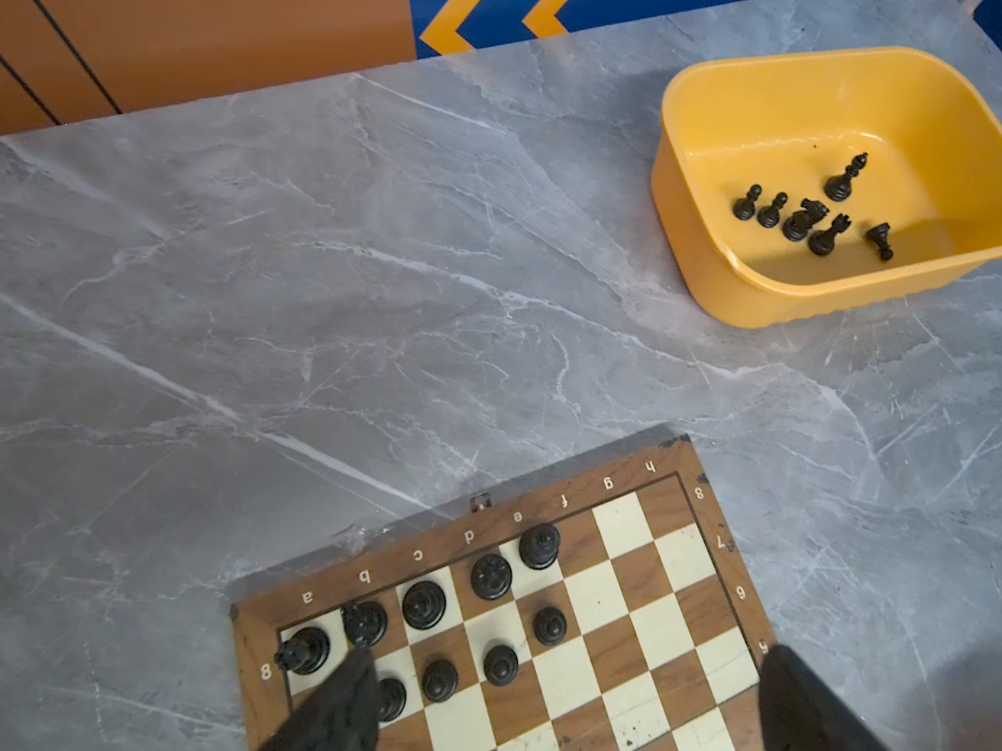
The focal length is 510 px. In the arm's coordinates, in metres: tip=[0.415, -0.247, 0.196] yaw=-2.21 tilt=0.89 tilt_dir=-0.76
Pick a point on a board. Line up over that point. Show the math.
Board: at (613, 750)
Where the gripper would land: (514, 647)
Error right in the picture ≈ 0.047 m
Error up in the picture ≈ -0.041 m
Picture right, in the arm's axes = (cos(yaw), sin(yaw)) = (cos(-2.21), sin(-2.21)) = (-0.597, -0.803)
Picture up, in the arm's axes = (-sin(yaw), cos(yaw)) = (0.803, -0.597)
Move = error right × picture right + error up × picture up = 0.047 × (-0.597, -0.803) + (-0.041) × (0.803, -0.597) = (-0.061, -0.013) m
Goal = tip + move = (0.415, -0.247) + (-0.061, -0.013) = (0.354, -0.260) m
Length of the move = √((-0.061)² + (-0.013)²) = 0.062 m
Already lined up (within 0.02 m)? 0.062 ≥ 0.02, so no
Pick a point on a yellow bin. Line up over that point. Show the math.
Yellow bin: at (770, 120)
Where the gripper would land: (514, 647)
Error right in the picture ≈ 0.175 m
Error up in the picture ≈ 0.327 m
Picture right, in the arm's axes = (cos(yaw), sin(yaw)) = (cos(-2.21), sin(-2.21)) = (-0.597, -0.803)
Picture up, in the arm's axes = (-sin(yaw), cos(yaw)) = (0.803, -0.597)
Move = error right × picture right + error up × picture up = 0.175 × (-0.597, -0.803) + 0.327 × (0.803, -0.597) = (0.158, -0.336) m
Goal = tip + move = (0.415, -0.247) + (0.158, -0.336) = (0.573, -0.583) m
Length of the move = √(0.158² + (-0.336)²) = 0.371 m
Already lined up (within 0.02 m)? 0.371 ≥ 0.02, so no
